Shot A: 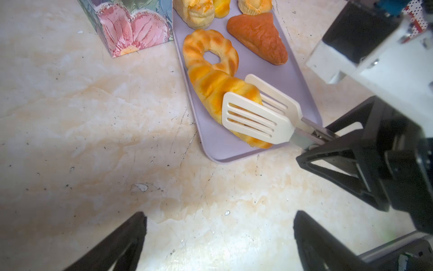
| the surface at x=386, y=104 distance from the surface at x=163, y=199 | 25 centimeters |
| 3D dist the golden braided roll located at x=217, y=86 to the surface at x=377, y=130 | 16 centimeters |
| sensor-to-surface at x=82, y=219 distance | 18 centimeters |
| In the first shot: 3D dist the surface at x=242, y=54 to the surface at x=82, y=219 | 36 centimeters |
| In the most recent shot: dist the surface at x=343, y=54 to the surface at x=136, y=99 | 25 centimeters |
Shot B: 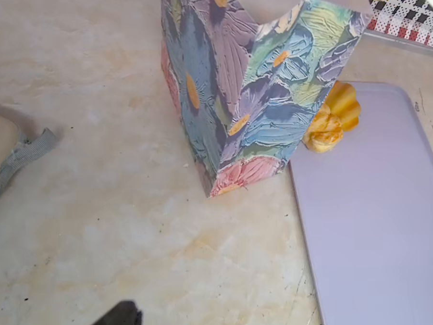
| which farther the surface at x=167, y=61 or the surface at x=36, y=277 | the surface at x=167, y=61 |
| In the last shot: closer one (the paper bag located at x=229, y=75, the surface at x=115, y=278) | the paper bag located at x=229, y=75 |
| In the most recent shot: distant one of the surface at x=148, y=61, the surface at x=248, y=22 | the surface at x=148, y=61 |
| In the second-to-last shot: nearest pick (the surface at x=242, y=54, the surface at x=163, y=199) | the surface at x=163, y=199 |
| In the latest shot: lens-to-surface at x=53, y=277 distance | 39 centimeters |
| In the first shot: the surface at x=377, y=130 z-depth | 11 centimeters |
